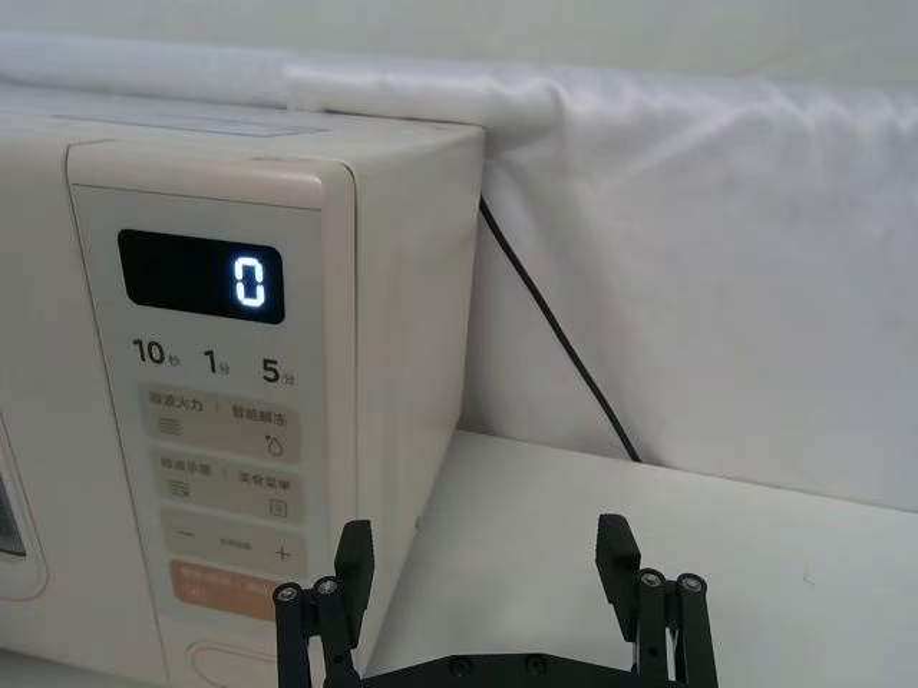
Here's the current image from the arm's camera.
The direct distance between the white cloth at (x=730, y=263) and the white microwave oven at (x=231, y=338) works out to 34.5 cm.
